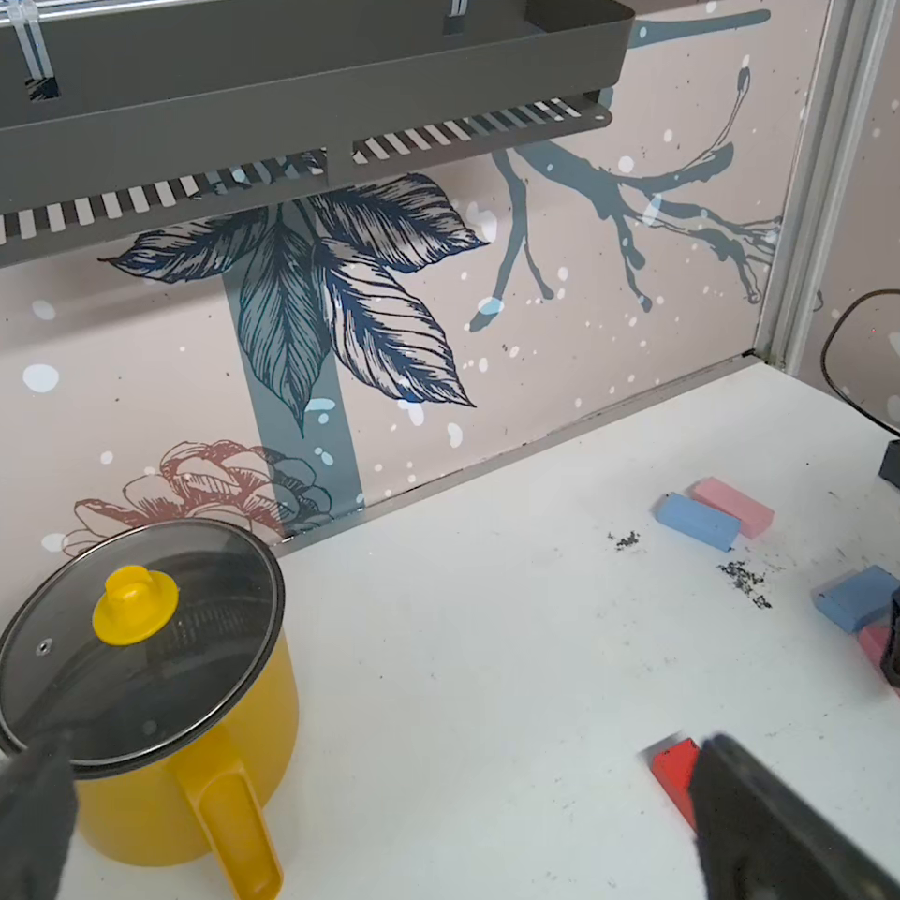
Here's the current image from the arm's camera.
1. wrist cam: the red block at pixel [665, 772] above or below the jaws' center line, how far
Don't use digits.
Twenty-eight centimetres down
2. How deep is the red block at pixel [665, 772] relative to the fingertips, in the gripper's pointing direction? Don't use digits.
Nineteen centimetres
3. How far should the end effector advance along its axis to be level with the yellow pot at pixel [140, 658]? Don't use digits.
Nineteen centimetres
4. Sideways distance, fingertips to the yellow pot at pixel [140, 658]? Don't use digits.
Thirteen centimetres to the left
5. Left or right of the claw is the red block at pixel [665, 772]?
Right
